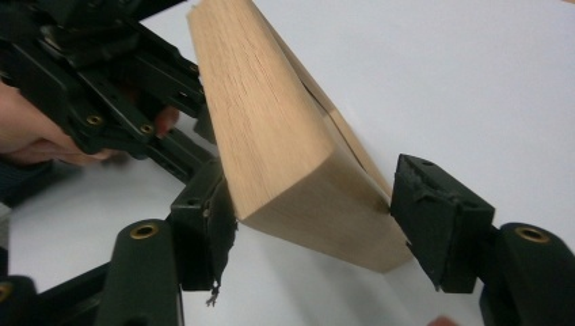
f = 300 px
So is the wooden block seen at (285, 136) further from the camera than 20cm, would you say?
No.

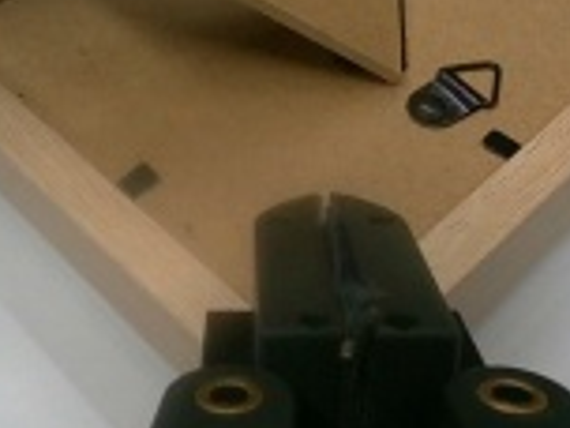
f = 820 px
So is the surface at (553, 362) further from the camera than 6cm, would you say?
Yes.

